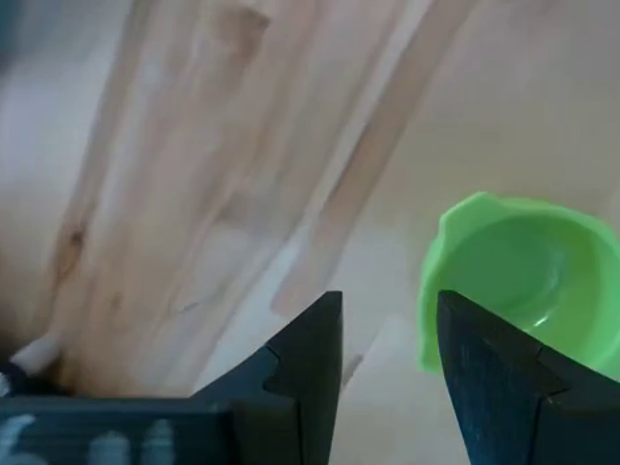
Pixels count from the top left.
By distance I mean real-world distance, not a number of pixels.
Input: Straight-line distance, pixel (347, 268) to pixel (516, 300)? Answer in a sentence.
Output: The actual distance between pixel (347, 268) and pixel (516, 300) is close to 6.4 centimetres.
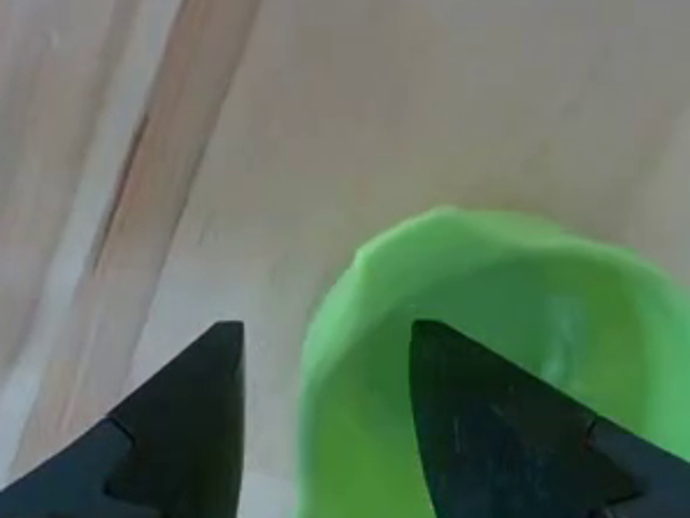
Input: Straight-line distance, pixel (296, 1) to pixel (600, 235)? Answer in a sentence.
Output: The actual distance between pixel (296, 1) and pixel (600, 235) is close to 7.1 centimetres.
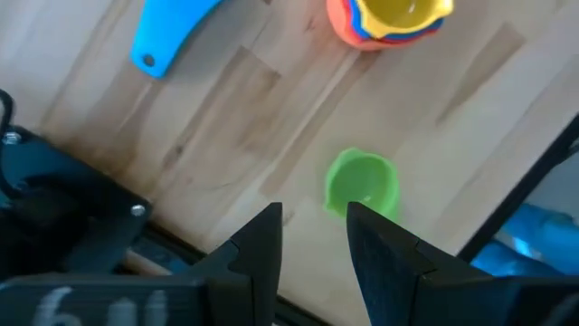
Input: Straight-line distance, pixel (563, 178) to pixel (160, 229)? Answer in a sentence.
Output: The actual distance between pixel (563, 178) and pixel (160, 229) is close to 43.2 centimetres.
